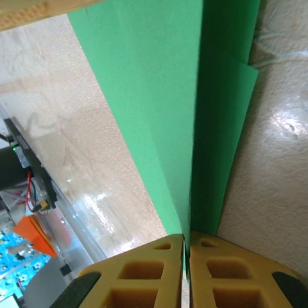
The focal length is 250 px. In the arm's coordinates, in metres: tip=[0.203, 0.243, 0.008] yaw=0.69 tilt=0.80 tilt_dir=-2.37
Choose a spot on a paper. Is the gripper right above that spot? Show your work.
Paper: pixel (169, 96)
Spot straight below the gripper: (194, 238)
Gap right in the picture ≈ -0.007 m
Gap up in the picture ≈ 0.054 m
Picture right, in the arm's axes = (cos(yaw), sin(yaw)) = (cos(0.69), sin(0.69)) = (0.771, 0.637)
Picture up, in the arm's axes = (-sin(yaw), cos(yaw)) = (-0.637, 0.771)
Move = gap right × picture right + gap up × picture up = -0.007 × (0.771, 0.637) + 0.054 × (-0.637, 0.771) = (-0.040, 0.037) m
New position = tip + move = (0.203, 0.243) + (-0.040, 0.037) = (0.163, 0.280) m
Length of the move = √((-0.040)² + 0.037²) = 0.054 m
Lined up (within 0.02 m)? 0.054 ≥ 0.02, so no
